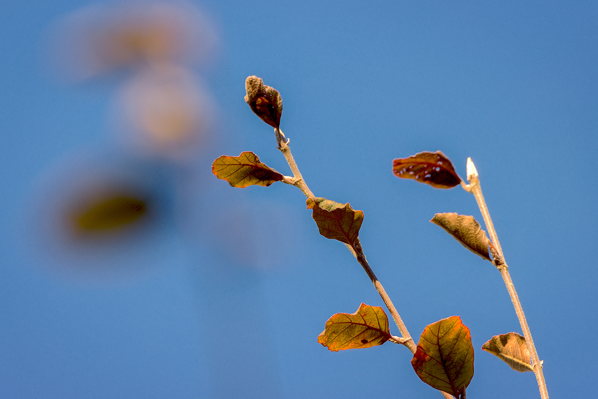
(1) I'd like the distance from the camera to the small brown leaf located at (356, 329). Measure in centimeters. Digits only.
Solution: 26.1
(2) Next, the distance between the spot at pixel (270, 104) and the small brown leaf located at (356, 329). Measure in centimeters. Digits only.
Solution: 9.9
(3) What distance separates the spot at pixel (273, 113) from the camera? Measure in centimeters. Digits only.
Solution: 27.4
